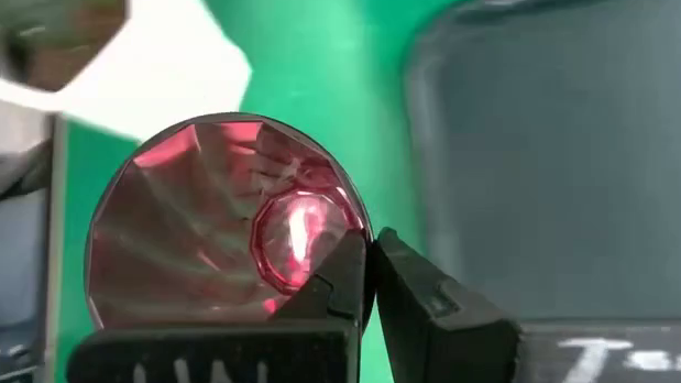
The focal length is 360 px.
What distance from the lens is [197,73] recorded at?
0.302 m

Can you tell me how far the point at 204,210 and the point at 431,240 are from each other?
19.1 cm

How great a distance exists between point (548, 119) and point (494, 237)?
0.097m

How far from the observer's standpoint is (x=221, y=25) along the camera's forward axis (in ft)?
1.142

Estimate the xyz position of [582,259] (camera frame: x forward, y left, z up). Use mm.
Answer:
(247, -170, -48)

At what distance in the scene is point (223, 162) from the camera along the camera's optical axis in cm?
12.3

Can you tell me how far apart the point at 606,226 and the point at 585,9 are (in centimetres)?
16.4

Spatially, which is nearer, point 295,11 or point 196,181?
point 196,181

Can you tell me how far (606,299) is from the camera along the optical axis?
9.48 inches

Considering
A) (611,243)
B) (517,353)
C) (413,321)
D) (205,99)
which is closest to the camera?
(517,353)

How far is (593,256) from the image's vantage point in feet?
0.807

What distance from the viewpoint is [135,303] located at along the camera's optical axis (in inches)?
4.52

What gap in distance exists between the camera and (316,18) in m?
0.323

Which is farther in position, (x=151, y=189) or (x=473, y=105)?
(x=473, y=105)

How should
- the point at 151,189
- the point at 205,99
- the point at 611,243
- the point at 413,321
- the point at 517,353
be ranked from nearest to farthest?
the point at 517,353 → the point at 413,321 → the point at 151,189 → the point at 611,243 → the point at 205,99

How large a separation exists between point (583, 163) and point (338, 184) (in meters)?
0.223

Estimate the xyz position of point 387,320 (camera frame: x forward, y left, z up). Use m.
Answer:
(0.086, -0.011, -0.031)

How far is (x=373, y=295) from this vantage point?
98mm

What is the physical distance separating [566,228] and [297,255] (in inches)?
8.62

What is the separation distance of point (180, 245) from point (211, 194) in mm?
20

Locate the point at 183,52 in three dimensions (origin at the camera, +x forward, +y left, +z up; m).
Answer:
(0.284, 0.125, 0.111)

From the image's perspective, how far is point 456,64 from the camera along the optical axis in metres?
0.285

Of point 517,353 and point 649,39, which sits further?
point 649,39
